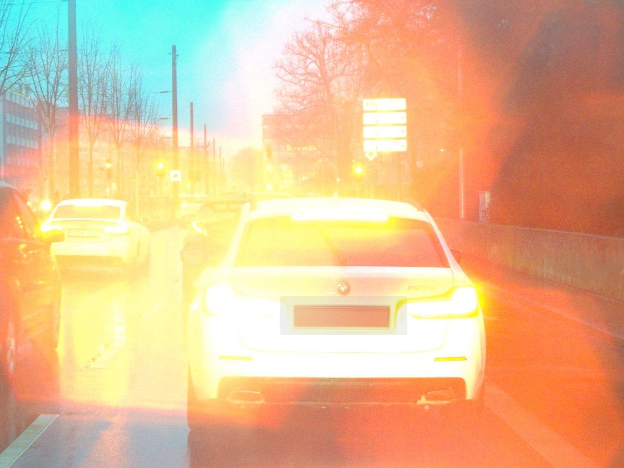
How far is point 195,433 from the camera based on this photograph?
9041 millimetres

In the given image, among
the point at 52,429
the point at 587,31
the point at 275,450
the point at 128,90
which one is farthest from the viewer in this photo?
the point at 128,90

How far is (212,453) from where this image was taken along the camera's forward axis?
9204mm

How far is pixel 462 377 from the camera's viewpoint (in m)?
9.30

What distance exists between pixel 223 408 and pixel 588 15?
27.4 metres

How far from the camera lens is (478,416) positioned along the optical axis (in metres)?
9.25

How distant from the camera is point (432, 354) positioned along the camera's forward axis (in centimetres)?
928

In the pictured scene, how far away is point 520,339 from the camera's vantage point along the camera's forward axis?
9211 mm

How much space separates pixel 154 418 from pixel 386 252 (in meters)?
1.61

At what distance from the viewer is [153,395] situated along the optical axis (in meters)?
9.11

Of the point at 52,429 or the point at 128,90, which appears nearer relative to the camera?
the point at 52,429

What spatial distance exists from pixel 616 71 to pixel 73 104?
1956 cm

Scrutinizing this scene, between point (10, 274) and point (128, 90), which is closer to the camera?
point (10, 274)

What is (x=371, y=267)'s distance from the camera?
30.3ft

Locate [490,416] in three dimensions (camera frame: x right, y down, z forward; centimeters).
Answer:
(100, 102, 921)

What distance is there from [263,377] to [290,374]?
5.9 inches

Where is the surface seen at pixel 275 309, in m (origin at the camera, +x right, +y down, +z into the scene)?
(-0.21, 0.42, 9.20)

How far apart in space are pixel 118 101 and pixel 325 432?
48046mm

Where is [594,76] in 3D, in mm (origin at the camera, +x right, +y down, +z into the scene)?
(5104, -2825, 29562)

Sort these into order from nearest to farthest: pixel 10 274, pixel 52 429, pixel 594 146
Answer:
pixel 52 429, pixel 10 274, pixel 594 146

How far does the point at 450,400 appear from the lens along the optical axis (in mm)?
9243

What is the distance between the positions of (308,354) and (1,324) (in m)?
3.35

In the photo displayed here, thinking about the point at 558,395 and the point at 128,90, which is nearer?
the point at 558,395
